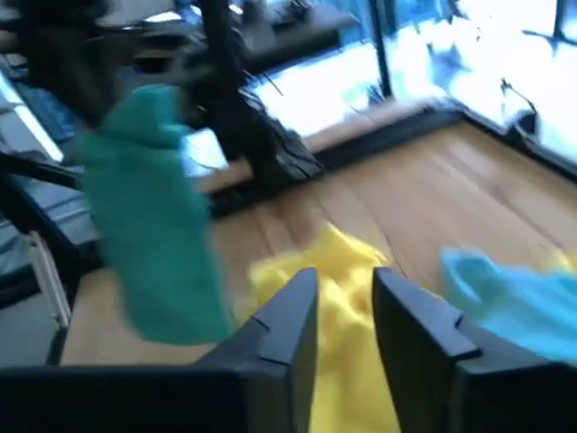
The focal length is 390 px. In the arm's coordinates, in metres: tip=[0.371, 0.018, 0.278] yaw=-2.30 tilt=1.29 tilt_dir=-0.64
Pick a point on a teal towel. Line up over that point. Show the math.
Teal towel: pixel (149, 209)
Where the gripper would land: below the image
Gap right in the image: about -0.146 m
Gap up in the image: about 0.146 m
Image right, in the arm's axes = (cos(yaw), sin(yaw)) = (cos(-2.30), sin(-2.30)) = (-0.666, -0.746)
Image up, in the arm's axes = (-sin(yaw), cos(yaw)) = (0.746, -0.666)
Move = gap right * image right + gap up * image up = -0.146 * (-0.666, -0.746) + 0.146 * (0.746, -0.666) = (0.206, 0.012) m
Goal = tip + move = (0.371, 0.018) + (0.206, 0.012) = (0.577, 0.030) m
Distance to move = sqrt(0.206^2 + 0.012^2) = 0.206 m
Lined up before the move (within 0.02 m)? 0.206 >= 0.02, so no
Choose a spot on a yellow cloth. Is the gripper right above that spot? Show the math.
Yellow cloth: pixel (351, 409)
Where the gripper would land: below the image
Gap right in the image: about -0.037 m
Gap up in the image: about 0.056 m
Image right, in the arm's axes = (cos(yaw), sin(yaw)) = (cos(-2.30), sin(-2.30)) = (-0.666, -0.746)
Image up, in the arm's axes = (-sin(yaw), cos(yaw)) = (0.746, -0.666)
Move = gap right * image right + gap up * image up = -0.037 * (-0.666, -0.746) + 0.056 * (0.746, -0.666) = (0.066, -0.010) m
Goal = tip + move = (0.371, 0.018) + (0.066, -0.010) = (0.437, 0.008) m
Distance to move = sqrt(0.066^2 + (-0.010)^2) = 0.067 m
Lined up (within 0.02 m)? 0.067 >= 0.02, so no
